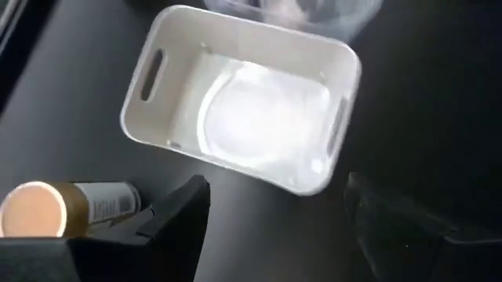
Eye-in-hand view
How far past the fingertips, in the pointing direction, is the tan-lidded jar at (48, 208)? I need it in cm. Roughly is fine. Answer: 7 centimetres.
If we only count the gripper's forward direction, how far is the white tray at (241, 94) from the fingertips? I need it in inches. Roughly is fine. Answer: 8 inches.
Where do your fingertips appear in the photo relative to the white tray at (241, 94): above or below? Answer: Below.
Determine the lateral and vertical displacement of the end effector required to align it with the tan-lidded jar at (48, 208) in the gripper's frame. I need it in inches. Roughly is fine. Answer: Left: 7 inches, down: 2 inches.
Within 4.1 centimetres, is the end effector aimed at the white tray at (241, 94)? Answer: Yes.
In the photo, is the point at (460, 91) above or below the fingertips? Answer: Above.
